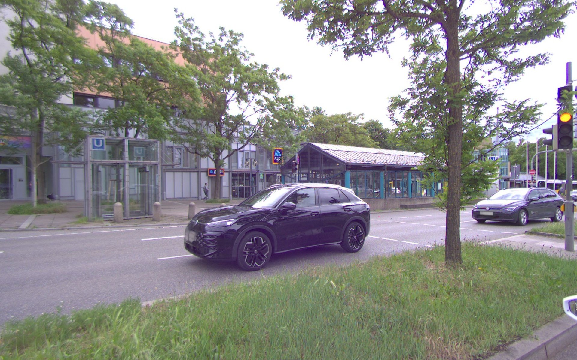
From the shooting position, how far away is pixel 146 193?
14.3 metres

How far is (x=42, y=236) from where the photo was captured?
924 centimetres

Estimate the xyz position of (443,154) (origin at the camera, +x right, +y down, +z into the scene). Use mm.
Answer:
(2399, -415, 4635)

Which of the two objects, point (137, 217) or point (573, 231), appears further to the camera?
point (137, 217)

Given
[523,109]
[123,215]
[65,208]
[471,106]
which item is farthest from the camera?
[65,208]

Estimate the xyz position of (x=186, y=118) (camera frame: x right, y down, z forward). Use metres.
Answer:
(-10.14, -5.99, 28.75)

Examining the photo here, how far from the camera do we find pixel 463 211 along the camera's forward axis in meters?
17.1

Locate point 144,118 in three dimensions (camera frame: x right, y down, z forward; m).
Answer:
(-7.47, -3.14, 15.07)

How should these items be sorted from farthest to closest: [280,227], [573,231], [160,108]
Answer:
[160,108], [573,231], [280,227]

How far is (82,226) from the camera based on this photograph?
11174mm

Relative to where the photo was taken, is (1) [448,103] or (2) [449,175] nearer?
(1) [448,103]

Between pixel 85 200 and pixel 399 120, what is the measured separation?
13.3 m

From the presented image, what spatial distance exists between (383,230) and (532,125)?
6.44 m

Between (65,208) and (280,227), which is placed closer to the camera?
(280,227)

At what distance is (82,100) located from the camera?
2910 cm

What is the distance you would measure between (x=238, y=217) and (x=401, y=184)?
19.6 metres

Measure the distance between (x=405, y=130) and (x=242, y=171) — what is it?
28.6 metres

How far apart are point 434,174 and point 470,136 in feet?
2.90

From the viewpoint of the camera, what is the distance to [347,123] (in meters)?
31.1

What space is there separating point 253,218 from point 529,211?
40.3 ft

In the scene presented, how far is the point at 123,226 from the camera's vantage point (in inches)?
450

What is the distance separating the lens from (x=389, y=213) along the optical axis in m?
16.6

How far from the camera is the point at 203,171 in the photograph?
97.7 ft
